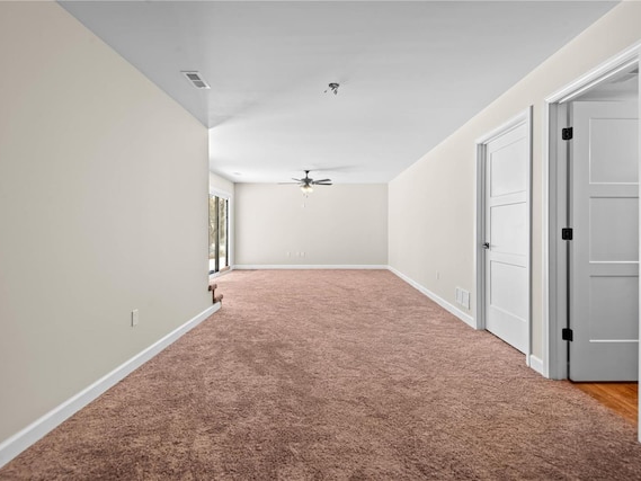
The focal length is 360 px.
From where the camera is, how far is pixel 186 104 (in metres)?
3.79

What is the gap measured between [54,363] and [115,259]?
0.82 meters

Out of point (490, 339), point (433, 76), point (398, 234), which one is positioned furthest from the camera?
point (398, 234)

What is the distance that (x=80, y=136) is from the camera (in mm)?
2318

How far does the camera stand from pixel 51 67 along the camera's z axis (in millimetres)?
2082

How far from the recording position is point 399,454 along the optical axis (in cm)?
179

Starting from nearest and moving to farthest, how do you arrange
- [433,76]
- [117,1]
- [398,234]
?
[117,1], [433,76], [398,234]

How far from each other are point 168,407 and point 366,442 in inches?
50.9

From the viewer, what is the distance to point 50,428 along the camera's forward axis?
6.71ft

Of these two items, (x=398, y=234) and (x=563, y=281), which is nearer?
(x=563, y=281)

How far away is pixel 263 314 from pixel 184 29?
3.48 m

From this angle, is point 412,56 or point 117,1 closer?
point 117,1

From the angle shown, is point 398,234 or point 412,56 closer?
point 412,56

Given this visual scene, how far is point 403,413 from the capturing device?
2.19 m

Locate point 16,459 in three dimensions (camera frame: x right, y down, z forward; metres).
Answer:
(-1.51, 1.08, 1.80)

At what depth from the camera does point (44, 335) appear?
2.04 m

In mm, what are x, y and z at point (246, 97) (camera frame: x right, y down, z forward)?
(-751, -1452, 3642)

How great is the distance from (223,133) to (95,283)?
315 centimetres

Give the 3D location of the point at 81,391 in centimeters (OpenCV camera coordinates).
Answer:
(-153, 97, 233)

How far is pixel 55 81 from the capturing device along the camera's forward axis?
2.12 m

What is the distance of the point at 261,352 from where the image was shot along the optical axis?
335cm

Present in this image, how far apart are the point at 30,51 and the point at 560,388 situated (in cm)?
392

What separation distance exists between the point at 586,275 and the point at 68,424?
3594mm
